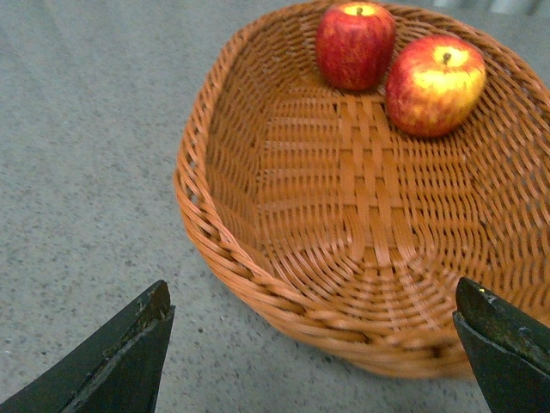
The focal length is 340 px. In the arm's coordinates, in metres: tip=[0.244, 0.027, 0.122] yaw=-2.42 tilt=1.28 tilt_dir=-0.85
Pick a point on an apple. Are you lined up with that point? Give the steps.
Apple: pixel (356, 30)
Spot straight below the gripper: (284, 387)
Offset right in the image ≈ 0.056 m
Offset up in the image ≈ 0.244 m
Image right, in the arm's axes = (cos(yaw), sin(yaw)) = (cos(-2.42), sin(-2.42)) = (-0.751, -0.661)
Image up, in the arm's axes = (-sin(yaw), cos(yaw)) = (0.661, -0.751)
Move = offset right * image right + offset up * image up = 0.056 * (-0.751, -0.661) + 0.244 * (0.661, -0.751) = (0.119, -0.220) m
New position = tip + move = (0.244, 0.027) + (0.119, -0.220) = (0.363, -0.193) m
Length of the move = sqrt(0.119^2 + (-0.220)^2) = 0.250 m
Lined up (within 0.02 m)? 0.250 >= 0.02, so no
